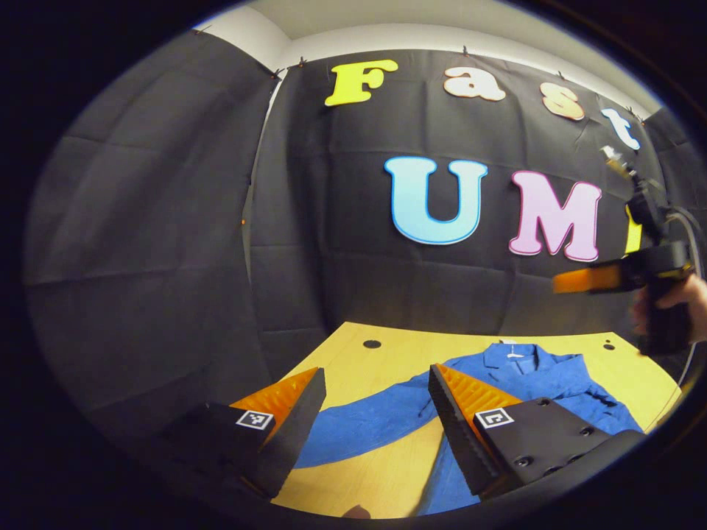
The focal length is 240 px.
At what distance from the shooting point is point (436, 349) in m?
0.614

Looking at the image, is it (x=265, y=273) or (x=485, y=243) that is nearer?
(x=485, y=243)

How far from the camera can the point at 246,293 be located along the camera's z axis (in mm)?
818

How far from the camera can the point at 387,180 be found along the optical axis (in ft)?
2.351

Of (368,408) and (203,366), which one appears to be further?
(203,366)

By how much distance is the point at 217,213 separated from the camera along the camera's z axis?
27.57 inches

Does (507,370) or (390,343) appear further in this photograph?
(390,343)

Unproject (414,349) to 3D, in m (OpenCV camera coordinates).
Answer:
(0.173, 0.278, 0.627)

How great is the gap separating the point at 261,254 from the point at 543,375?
3.225ft

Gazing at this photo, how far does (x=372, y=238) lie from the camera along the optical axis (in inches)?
30.54

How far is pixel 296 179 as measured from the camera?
81.9cm

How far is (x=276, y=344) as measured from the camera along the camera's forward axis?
884mm

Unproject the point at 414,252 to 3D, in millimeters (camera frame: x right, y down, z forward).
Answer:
(197, -45, 737)

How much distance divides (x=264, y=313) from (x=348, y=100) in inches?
38.99

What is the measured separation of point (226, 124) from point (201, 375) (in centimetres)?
100.2

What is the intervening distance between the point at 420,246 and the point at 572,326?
700mm

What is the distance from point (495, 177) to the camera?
23.77 inches

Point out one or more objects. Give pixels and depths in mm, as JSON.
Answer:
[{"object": "blue garment", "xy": [537, 379], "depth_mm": 357}, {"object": "wooden counter", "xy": [389, 353], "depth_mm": 607}]
